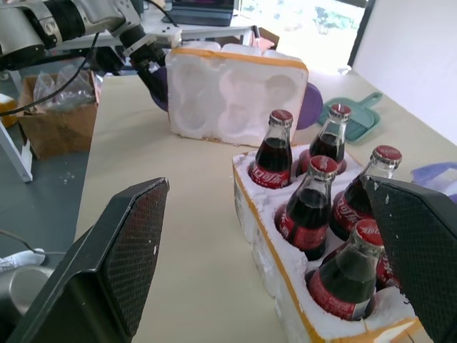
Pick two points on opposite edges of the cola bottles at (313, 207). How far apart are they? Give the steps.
True size ≈ 4.5 cm
Opposite edges: (287, 203), (331, 210)
Size in the image = √((331 - 287)² + (210 - 203)²) = 45 px
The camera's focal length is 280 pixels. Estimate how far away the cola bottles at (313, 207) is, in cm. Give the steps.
Distance from the camera = focal length × true size / size in the image = 280 × 4.5 / 45 = 28.0 cm
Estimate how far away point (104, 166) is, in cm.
52.1
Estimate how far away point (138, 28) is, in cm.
46.1
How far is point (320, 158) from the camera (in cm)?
27.6
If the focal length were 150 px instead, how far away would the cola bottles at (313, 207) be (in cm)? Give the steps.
Distance from the camera = focal length × true size / size in the image = 150 × 4.5 / 45 = 15.0 cm
